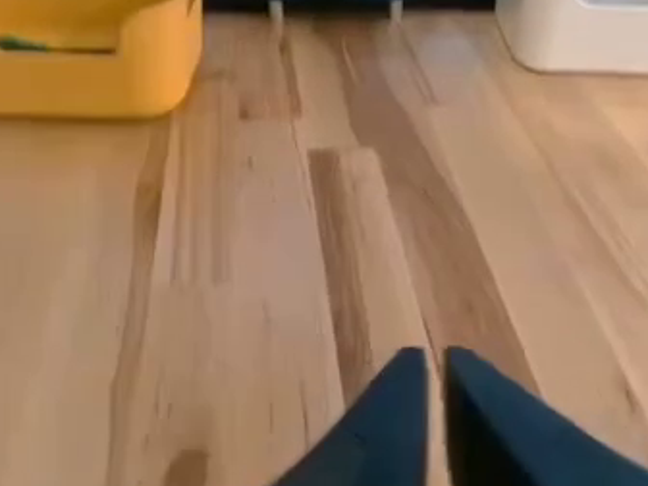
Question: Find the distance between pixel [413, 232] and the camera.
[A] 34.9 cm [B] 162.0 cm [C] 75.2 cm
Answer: A

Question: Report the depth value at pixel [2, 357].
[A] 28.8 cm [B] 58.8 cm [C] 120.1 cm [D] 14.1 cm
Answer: A

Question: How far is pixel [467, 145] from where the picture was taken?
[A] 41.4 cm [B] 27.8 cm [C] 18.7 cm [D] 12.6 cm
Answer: A

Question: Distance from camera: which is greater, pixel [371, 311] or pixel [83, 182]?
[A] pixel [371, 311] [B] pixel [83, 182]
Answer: B

